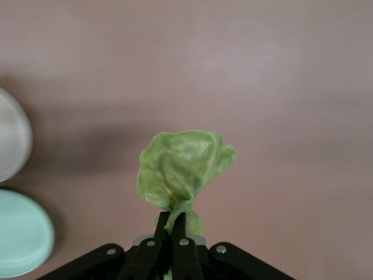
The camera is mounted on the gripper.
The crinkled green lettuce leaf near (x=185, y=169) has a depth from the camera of 16 cm.
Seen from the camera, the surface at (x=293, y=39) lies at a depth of 41 cm.
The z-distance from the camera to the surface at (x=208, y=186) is 47 cm.
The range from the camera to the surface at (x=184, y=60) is 41 cm.
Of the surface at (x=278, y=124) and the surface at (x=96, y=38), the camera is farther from the surface at (x=278, y=124).
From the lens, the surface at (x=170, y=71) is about 41 cm away.
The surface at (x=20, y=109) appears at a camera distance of 40 cm.
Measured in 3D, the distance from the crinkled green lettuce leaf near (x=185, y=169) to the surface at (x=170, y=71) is 29 cm.
